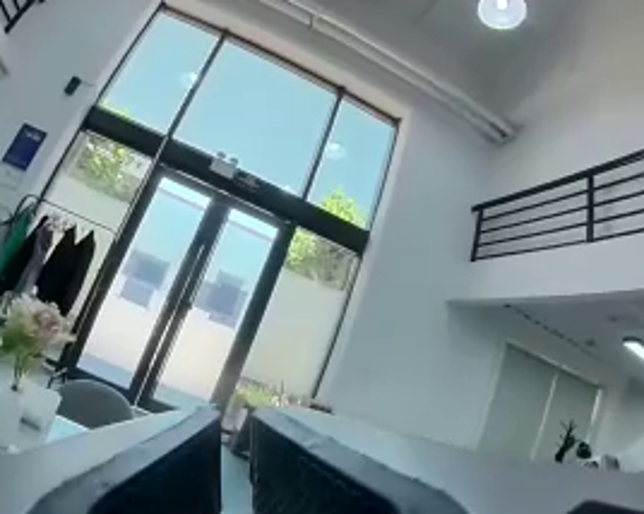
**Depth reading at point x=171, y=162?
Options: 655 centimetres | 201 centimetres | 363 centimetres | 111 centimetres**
363 centimetres

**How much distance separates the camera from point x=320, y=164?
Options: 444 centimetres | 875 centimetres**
444 centimetres

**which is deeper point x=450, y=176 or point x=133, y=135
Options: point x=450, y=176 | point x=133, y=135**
point x=450, y=176

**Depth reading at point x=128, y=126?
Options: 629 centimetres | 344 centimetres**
344 centimetres

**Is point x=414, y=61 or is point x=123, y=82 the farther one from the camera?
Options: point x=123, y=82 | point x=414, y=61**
point x=414, y=61

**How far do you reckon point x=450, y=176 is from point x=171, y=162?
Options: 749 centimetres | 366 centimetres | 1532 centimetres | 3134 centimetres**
366 centimetres

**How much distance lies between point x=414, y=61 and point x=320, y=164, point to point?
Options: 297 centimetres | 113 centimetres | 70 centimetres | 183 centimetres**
183 centimetres

